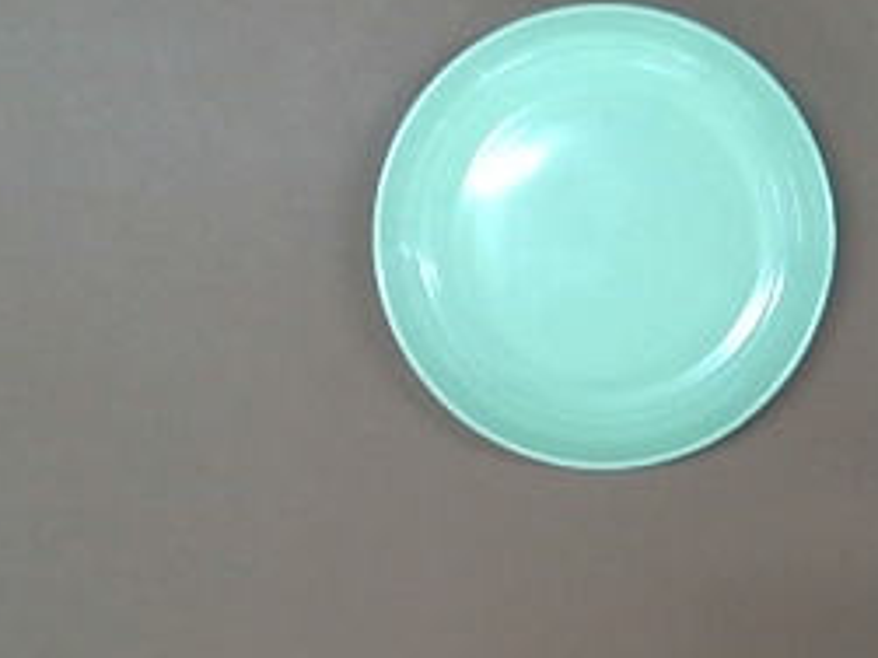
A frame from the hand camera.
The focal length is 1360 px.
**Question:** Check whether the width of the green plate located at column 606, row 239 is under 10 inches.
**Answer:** yes

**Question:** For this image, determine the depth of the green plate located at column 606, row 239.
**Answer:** roughly 23.9 inches

